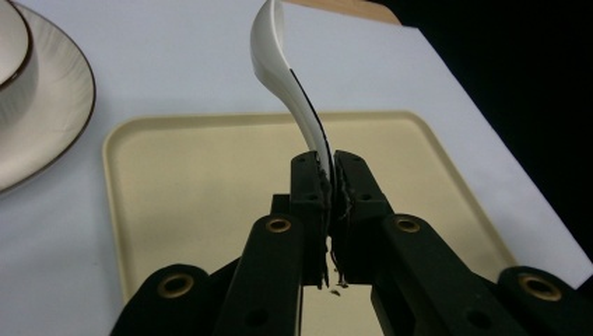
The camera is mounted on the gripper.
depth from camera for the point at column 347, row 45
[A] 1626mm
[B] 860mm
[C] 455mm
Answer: [C] 455mm
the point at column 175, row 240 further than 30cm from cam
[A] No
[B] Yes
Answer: [A] No
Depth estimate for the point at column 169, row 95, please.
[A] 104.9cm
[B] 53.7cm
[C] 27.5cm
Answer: [C] 27.5cm
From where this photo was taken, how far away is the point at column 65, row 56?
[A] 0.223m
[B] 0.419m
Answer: [A] 0.223m
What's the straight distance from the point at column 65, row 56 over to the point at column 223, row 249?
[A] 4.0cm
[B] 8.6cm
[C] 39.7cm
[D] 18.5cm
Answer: [D] 18.5cm
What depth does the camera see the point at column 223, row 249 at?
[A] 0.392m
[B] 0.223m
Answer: [B] 0.223m
